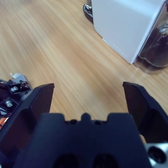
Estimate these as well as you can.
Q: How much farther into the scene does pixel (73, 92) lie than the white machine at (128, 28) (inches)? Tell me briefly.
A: 3.1 inches.
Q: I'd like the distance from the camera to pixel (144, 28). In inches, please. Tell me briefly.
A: Approximately 7.2 inches.
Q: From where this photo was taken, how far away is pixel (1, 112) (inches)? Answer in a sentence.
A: It's roughly 10.7 inches from the lens.
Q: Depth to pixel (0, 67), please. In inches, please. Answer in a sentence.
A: I'd estimate 14.5 inches.
